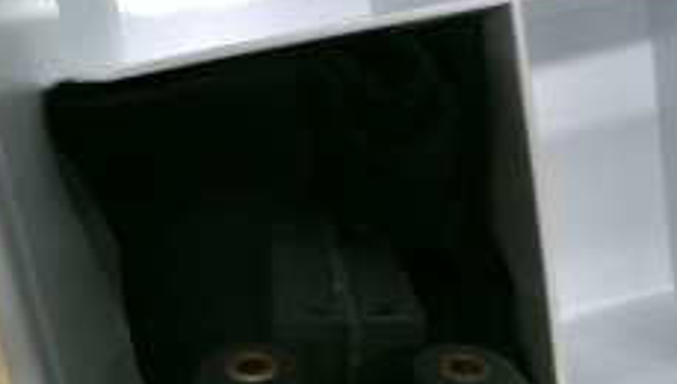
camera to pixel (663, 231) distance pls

Somewhere near 6.3 in.

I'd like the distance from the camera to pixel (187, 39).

Maybe 5.0 in.

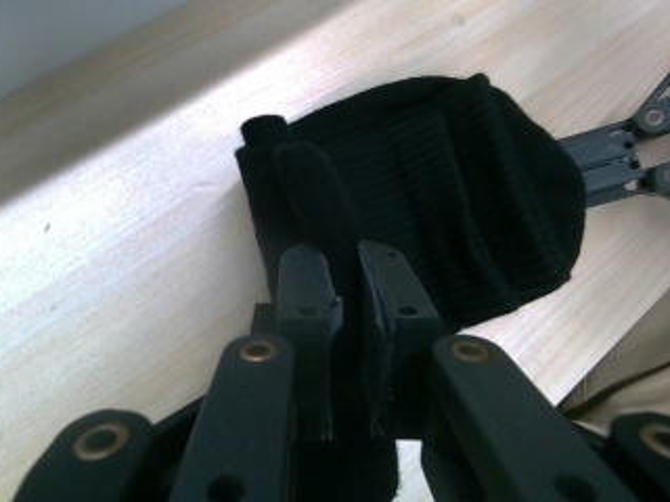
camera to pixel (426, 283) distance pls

Somewhere near 6.2 in.

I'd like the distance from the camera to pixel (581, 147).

Maybe 6.3 in.

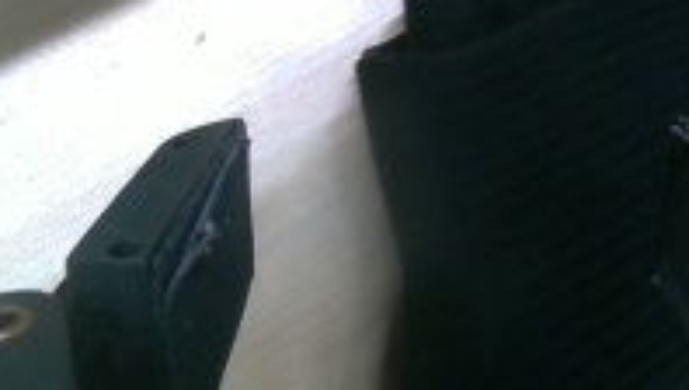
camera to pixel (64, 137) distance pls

Somewhere near 5.3 in.

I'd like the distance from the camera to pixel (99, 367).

Maybe 2.8 in.

